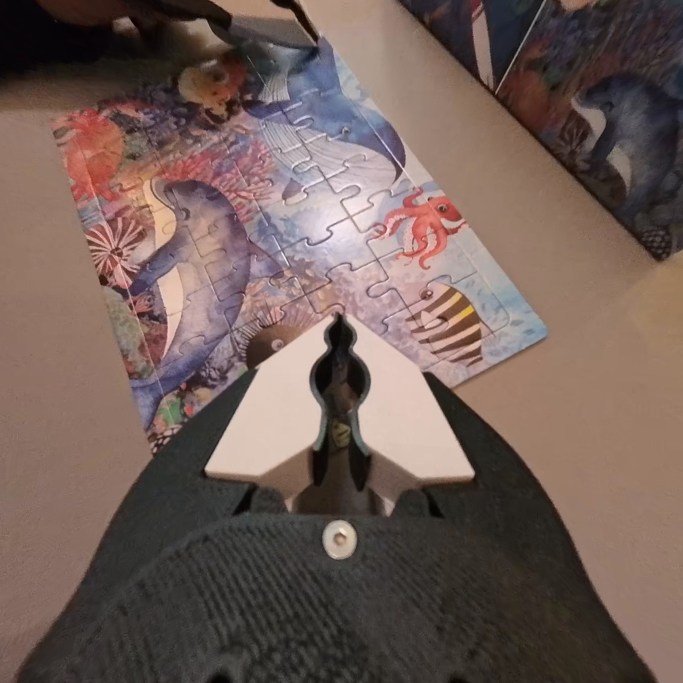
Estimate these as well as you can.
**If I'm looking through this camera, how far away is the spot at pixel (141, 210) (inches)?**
7.5 in

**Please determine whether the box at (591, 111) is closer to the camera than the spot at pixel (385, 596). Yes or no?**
no

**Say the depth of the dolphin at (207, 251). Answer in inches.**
7.0 in

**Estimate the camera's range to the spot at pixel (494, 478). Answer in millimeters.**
64 mm

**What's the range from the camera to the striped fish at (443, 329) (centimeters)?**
16.0 cm

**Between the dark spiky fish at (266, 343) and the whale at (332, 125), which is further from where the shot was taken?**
the whale

